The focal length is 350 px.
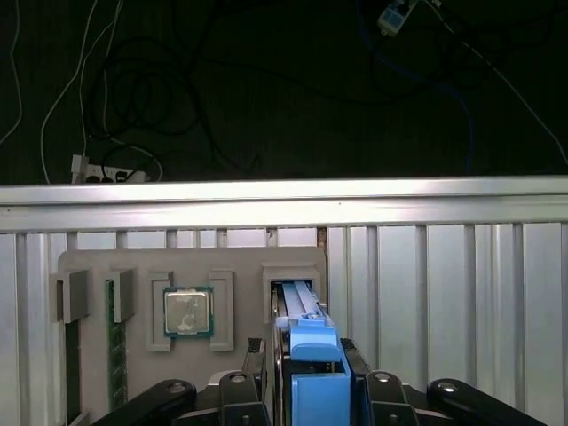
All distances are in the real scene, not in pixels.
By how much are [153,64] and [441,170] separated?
98.6 cm

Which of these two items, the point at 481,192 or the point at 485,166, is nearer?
the point at 481,192

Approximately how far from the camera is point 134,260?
26.9 centimetres

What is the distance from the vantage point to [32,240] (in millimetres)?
275

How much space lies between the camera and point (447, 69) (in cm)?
112.5

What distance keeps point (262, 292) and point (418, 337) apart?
13.2 cm

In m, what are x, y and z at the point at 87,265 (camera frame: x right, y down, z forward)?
(-0.151, 0.037, 0.268)

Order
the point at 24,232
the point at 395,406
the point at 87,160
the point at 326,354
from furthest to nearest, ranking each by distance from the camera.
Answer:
the point at 87,160 > the point at 24,232 > the point at 326,354 > the point at 395,406

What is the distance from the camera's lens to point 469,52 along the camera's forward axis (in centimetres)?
112.4

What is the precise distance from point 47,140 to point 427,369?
1263 millimetres

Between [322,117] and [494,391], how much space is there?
3.137 feet

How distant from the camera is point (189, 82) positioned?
1.112 metres

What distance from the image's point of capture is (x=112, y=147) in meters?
1.113

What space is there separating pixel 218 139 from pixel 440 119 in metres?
0.718

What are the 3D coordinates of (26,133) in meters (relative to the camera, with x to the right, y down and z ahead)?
(-0.828, -0.270, 1.115)

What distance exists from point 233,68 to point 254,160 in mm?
298

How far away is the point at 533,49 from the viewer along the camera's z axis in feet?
3.709

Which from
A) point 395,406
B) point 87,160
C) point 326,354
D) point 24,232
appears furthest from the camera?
point 87,160

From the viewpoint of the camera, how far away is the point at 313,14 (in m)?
1.111

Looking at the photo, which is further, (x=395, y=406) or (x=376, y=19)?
(x=376, y=19)

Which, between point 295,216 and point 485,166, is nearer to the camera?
point 295,216

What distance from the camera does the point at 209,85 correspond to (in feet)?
3.648

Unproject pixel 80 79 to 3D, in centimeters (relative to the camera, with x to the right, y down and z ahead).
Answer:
(-65.4, -44.4, 111.5)
